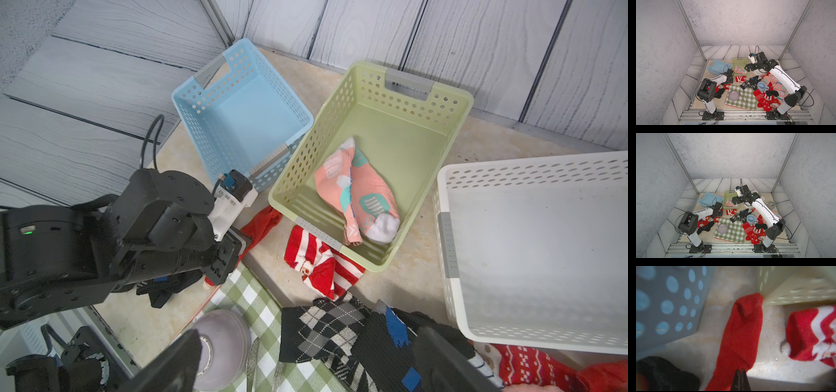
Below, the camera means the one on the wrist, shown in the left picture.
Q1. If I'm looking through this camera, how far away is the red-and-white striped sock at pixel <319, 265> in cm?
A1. 35.1

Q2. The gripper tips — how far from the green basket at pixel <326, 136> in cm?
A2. 37.0

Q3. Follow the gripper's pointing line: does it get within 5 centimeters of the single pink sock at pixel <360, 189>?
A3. no

